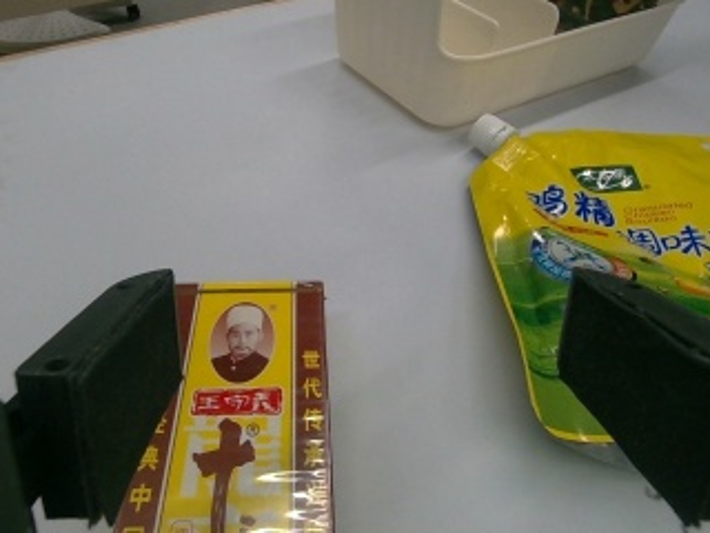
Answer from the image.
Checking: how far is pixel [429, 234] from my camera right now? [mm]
241
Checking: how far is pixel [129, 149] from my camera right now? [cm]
27
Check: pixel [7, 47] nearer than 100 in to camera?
yes
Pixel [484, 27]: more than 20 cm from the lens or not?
yes
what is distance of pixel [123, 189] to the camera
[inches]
10
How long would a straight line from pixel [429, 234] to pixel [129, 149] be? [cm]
18
